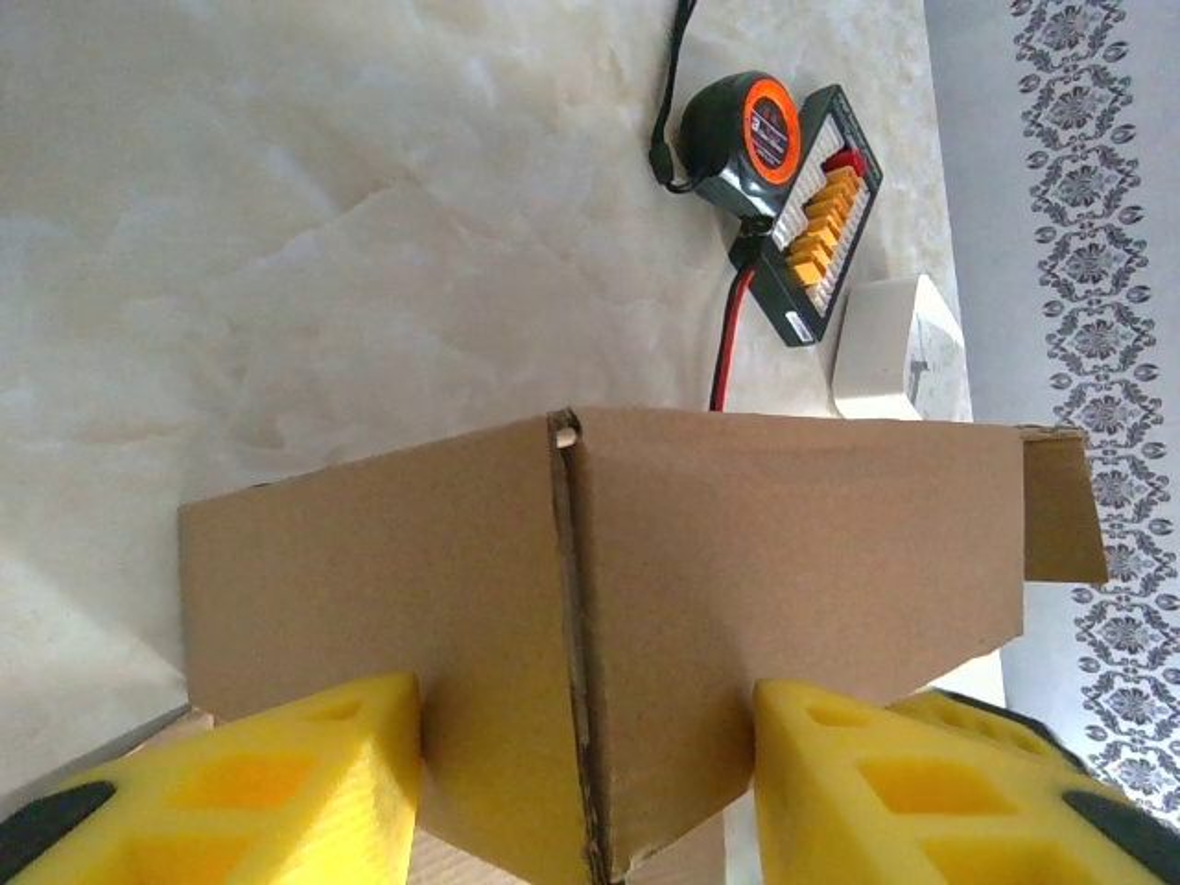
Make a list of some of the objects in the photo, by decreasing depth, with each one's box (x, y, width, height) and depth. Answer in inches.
white plastic box: [832, 275, 138, 145]; 15.5 in
black parallel charging board: [730, 85, 153, 262]; 14.3 in
tape measure: [649, 0, 153, 221]; 12.0 in

